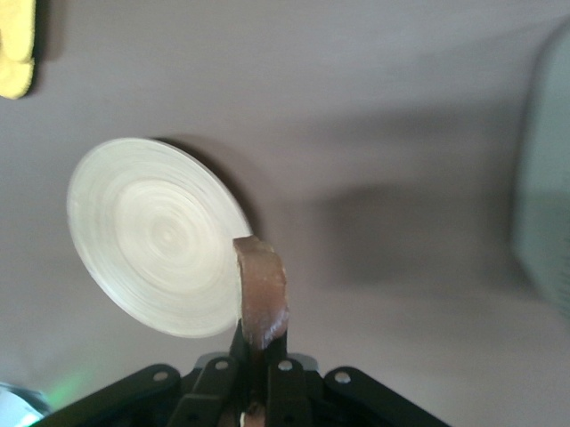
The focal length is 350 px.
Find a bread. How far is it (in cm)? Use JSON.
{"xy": [260, 303], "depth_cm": 13.1}
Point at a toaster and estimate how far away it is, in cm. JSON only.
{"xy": [545, 178], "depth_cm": 33.7}
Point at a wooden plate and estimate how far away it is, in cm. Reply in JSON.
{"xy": [156, 235], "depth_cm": 51.5}
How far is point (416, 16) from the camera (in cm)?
32.4
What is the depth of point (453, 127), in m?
0.349
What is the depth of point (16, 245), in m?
0.643
